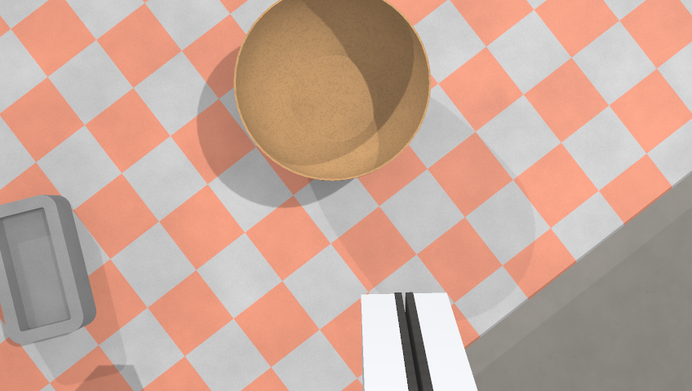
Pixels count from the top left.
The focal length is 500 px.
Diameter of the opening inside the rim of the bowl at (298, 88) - 100 mm
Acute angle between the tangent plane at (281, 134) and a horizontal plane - 44 deg
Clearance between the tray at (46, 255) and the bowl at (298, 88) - 122 mm
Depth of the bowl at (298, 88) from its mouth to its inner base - 41 mm
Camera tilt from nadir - 1 deg
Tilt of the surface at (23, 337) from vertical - 90 deg
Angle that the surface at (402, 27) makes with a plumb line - 7 deg
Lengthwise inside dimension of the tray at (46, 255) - 66 mm
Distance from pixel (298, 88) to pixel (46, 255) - 178 mm
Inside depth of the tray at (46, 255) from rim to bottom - 8 mm
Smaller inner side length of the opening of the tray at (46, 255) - 30 mm
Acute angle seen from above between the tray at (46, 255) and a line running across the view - 76 deg
